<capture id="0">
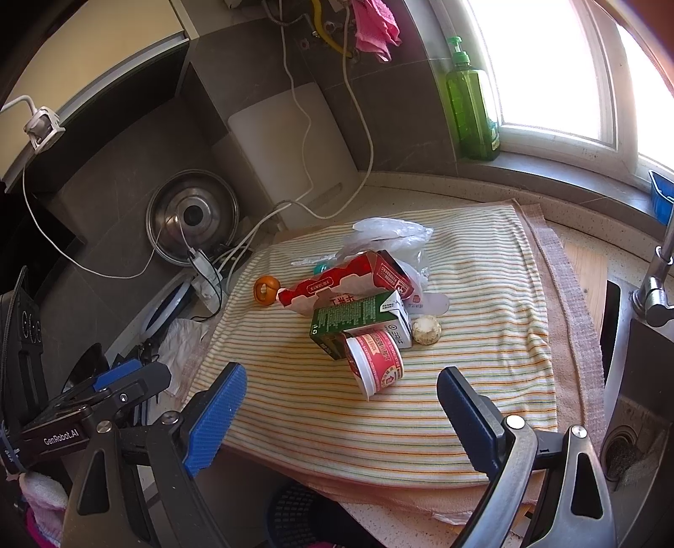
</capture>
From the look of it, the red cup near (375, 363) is 237 mm from the camera.
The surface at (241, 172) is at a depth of 601 mm.
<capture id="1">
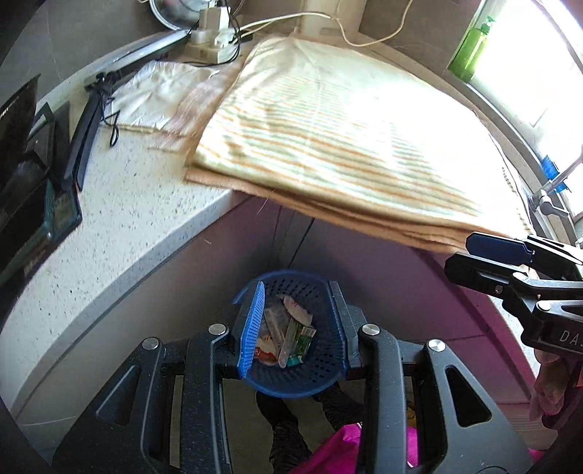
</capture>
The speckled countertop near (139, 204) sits 175 mm from the camera.
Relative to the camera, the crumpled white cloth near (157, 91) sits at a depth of 251 mm.
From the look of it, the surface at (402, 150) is 248 mm from the camera.
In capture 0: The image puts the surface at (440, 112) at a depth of 425 mm.
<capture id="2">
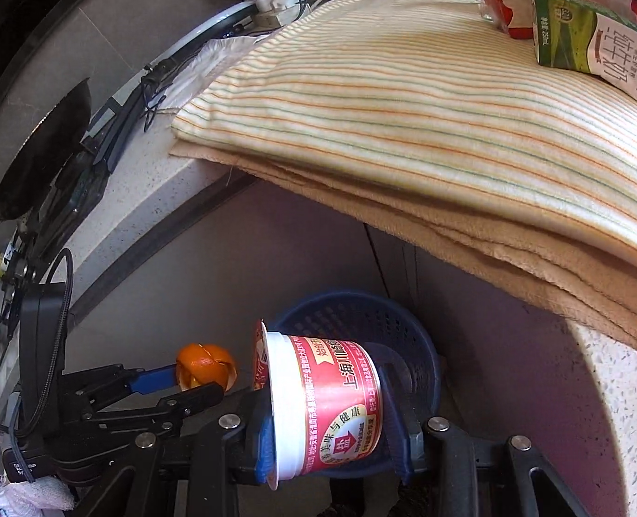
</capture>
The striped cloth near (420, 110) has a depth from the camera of 129 mm.
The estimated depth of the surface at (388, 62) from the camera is 158 mm.
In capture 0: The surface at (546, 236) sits 320 mm from the camera.
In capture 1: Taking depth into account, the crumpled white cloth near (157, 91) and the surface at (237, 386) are 1094 mm apart.
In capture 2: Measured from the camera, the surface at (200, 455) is 57 mm away.
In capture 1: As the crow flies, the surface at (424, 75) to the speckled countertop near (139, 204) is 794 mm.
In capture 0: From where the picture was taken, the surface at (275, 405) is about 315 mm away.
